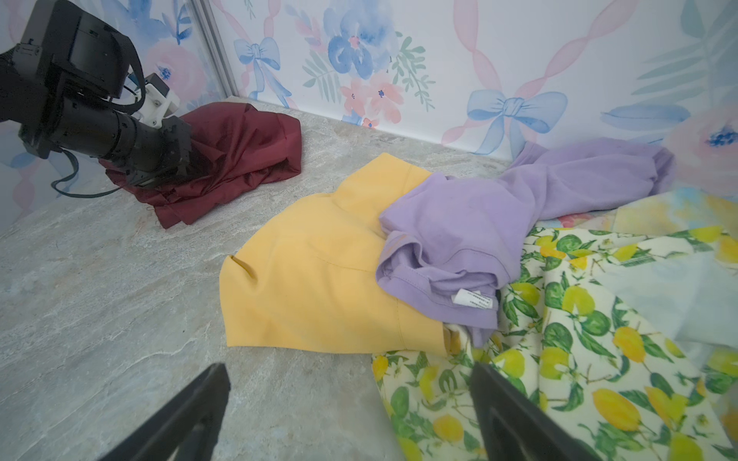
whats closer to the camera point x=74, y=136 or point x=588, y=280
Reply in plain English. Point x=588, y=280, it seems.
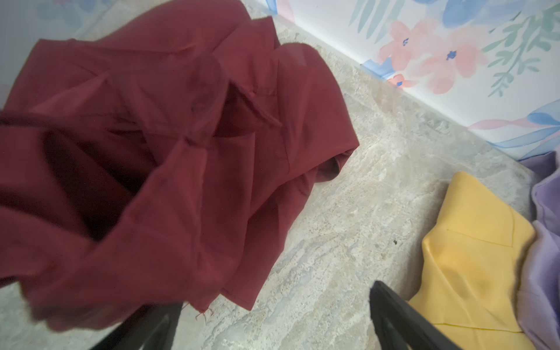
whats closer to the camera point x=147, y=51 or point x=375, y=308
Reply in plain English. Point x=375, y=308, it seems.
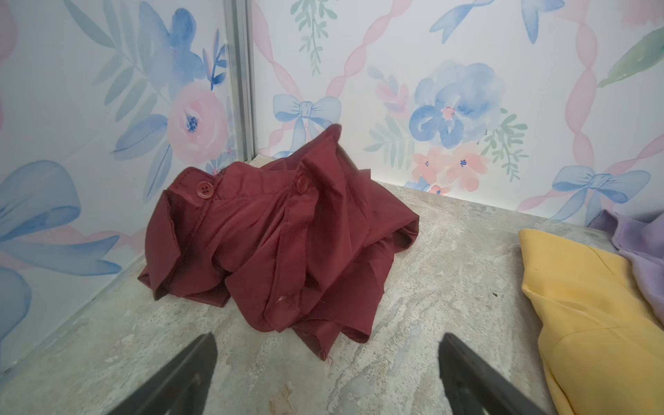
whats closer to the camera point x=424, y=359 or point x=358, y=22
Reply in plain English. Point x=424, y=359, it seems.
